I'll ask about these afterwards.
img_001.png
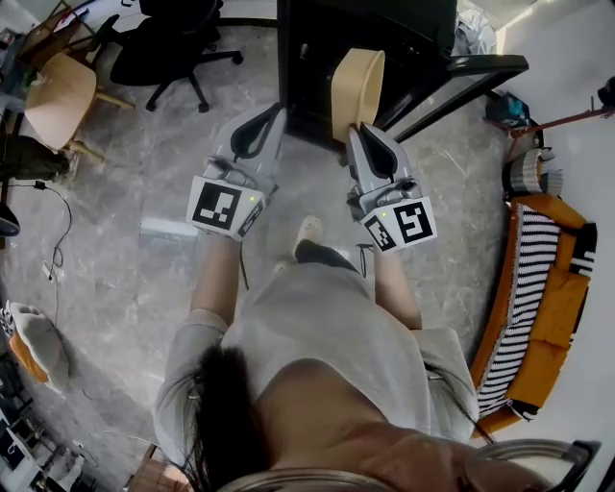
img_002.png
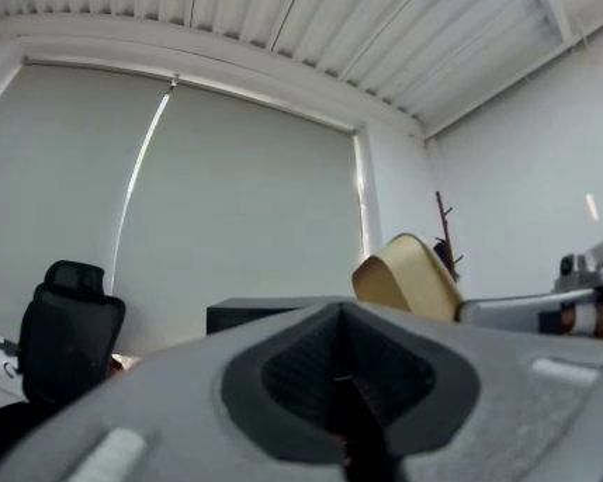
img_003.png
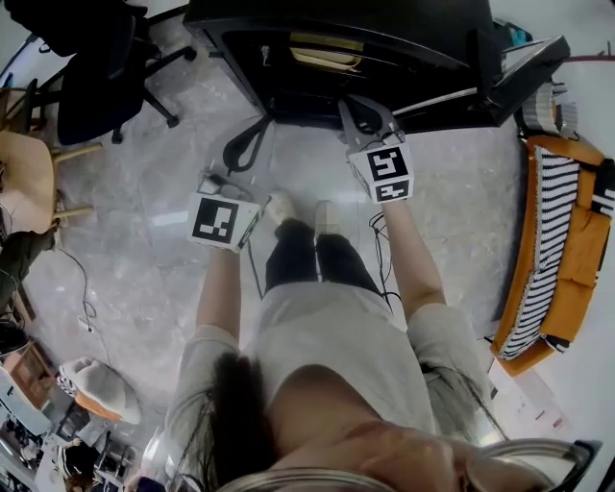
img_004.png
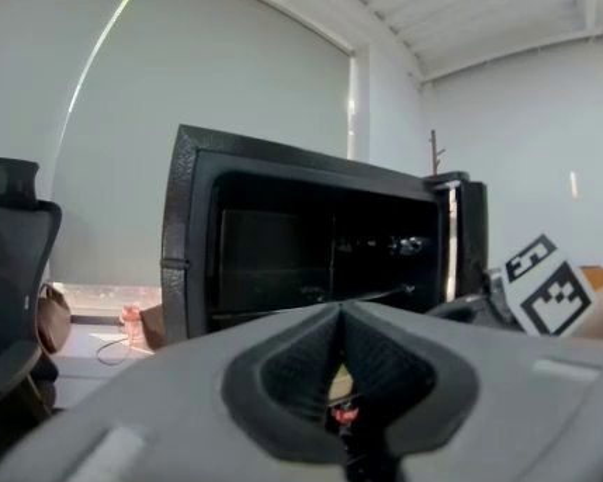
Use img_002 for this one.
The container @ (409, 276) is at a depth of 0.17 m.
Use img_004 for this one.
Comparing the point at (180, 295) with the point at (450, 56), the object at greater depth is the point at (450, 56).
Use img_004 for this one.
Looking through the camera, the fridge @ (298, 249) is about 0.53 m away.
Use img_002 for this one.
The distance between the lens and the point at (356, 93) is 1.76 m.
